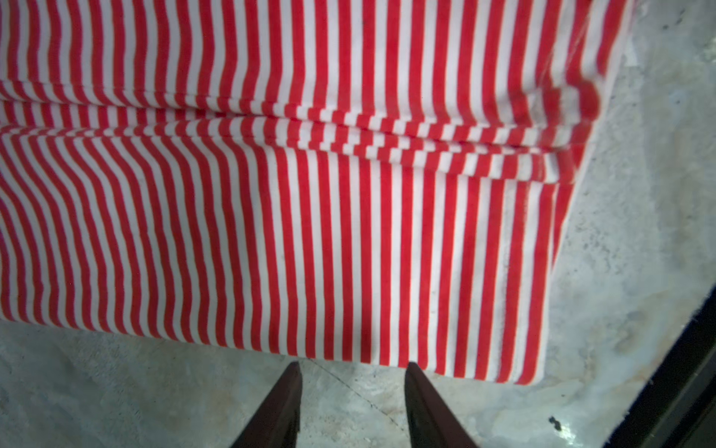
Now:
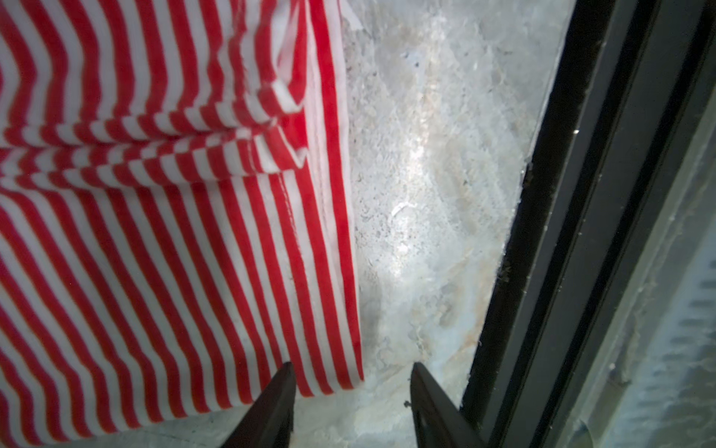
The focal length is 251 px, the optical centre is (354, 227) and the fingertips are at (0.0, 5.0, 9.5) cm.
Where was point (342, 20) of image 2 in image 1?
[622, 58]
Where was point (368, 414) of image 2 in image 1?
[511, 418]
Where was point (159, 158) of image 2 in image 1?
[438, 152]
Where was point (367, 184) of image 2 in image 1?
[592, 199]
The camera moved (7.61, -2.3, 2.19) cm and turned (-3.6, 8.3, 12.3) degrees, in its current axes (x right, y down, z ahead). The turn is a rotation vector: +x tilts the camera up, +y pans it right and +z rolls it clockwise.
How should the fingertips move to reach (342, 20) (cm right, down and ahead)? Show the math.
Same point in image 1: (622, 58)
Lens distortion: small
Corrected for the turn = (622, 58) rotated by (3.6, -8.3, -12.3) degrees = (526, 10)
Shift in x = 526 - 342 = 184 px
Pixels from centre = 526 - 354 = 172 px
Depth = (focal length * move right - pixels from centre * move ahead) / shift = (251 * 7.61 - 172 * 2.19) / 184 = (1910.11 - 376.68) / 184 = 1533.43 / 184 = 8.3 cm
Right of the camera ~ -0.4 cm
Down from the camera ~ -6.4 cm
Offset = (right, down, depth) - fingertips = (-0.4, -6.4, 8.3) - (0.0, 5.0, 9.5) = (-0.4, -11.4, -1.2) cm
Between the fingers? no
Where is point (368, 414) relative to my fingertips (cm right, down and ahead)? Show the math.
Same point in image 1: (511, 418)
Lens distortion: small
Corrected for the turn = (511, 418) rotated by (3.6, -8.3, -12.3) degrees = (490, 351)
Shift in x = 490 - 368 = 122 px
Pixels from centre = 490 - 354 = 136 px
Depth = (focal length * move right - pixels from centre * move ahead) / shift = (251 * 7.61 - 136 * 2.19) / 122 = (1910.11 - 297.84) / 122 = 1612.27 / 122 = 13.2 cm
Right of the camera ~ 0.8 cm
Down from the camera ~ 9.2 cm
Offset = (right, down, depth) - fingertips = (0.8, 9.2, 13.2) - (0.0, 5.0, 9.5) = (0.8, 4.2, 3.7) cm
Between the fingers? no
